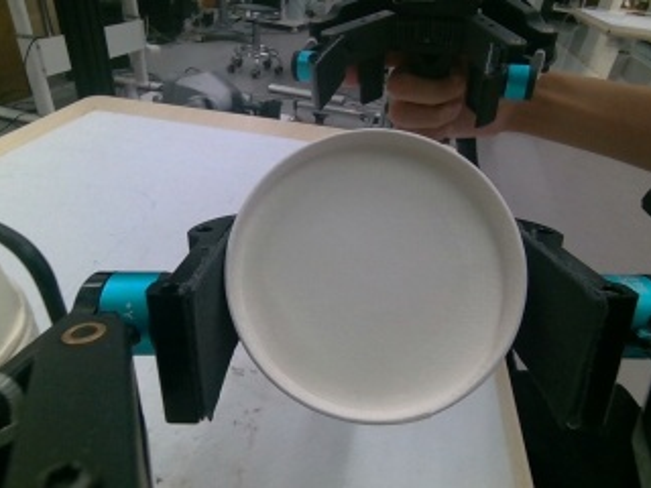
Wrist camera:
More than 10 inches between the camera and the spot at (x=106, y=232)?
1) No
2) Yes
2)
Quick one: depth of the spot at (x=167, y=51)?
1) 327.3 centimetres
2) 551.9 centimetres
1)
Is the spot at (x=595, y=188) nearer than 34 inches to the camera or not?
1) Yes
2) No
2)
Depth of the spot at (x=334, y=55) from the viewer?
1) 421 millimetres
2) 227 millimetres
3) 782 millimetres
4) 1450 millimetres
2)
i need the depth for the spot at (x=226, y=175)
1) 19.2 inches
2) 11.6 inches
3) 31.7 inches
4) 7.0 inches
1)
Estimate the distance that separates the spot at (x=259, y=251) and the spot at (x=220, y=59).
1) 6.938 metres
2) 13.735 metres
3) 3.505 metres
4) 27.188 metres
3)
